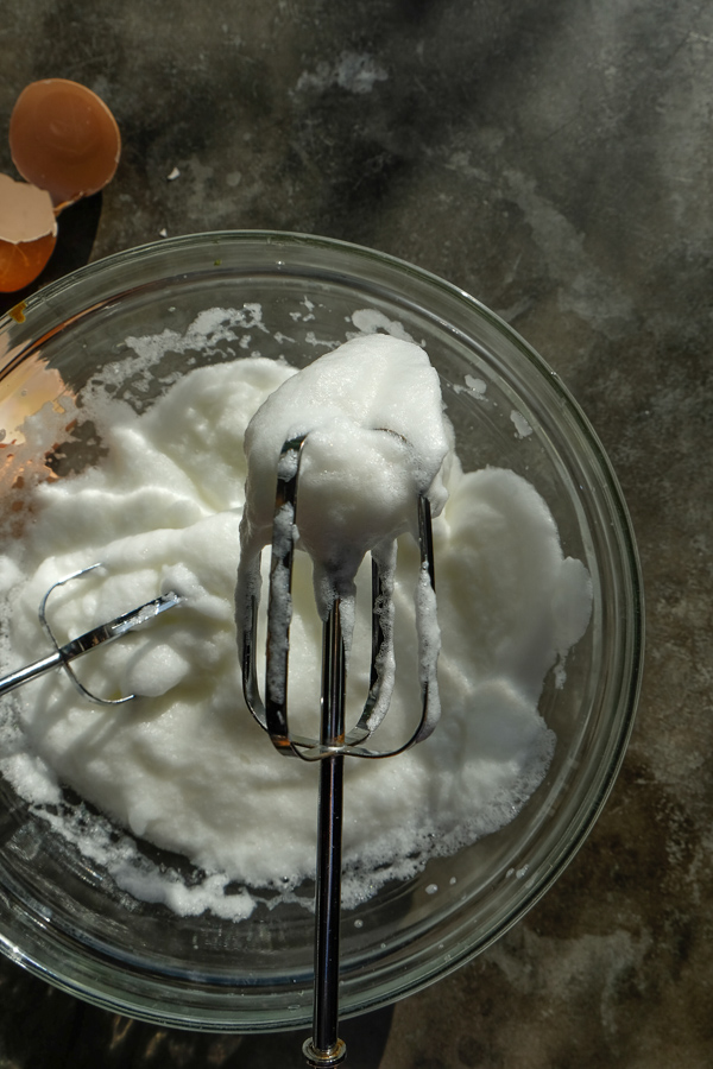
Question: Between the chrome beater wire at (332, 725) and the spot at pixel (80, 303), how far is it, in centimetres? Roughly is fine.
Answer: 17

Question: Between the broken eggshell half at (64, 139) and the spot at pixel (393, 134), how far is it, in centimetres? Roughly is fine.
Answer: 12

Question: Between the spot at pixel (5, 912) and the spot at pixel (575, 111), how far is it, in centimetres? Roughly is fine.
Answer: 34

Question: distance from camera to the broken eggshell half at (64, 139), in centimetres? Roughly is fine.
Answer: 34

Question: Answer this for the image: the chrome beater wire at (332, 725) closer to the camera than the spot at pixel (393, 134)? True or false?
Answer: true

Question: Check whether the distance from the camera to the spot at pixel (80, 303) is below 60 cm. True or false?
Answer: true

